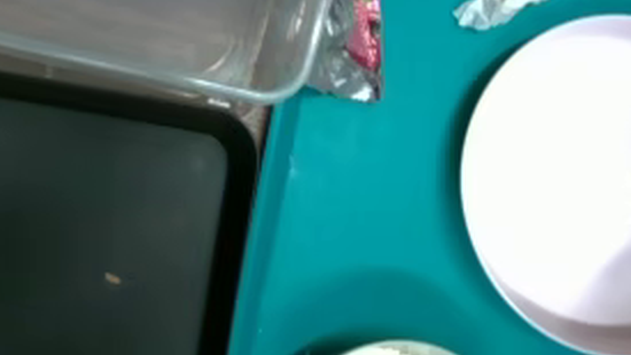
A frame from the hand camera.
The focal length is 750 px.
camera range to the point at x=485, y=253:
17 inches.
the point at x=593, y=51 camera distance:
18 inches.
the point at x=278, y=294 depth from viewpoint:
16 inches.
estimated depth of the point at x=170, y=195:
16 inches.
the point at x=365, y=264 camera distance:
17 inches.
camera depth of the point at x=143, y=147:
16 inches.
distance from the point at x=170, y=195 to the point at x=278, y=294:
3 inches.
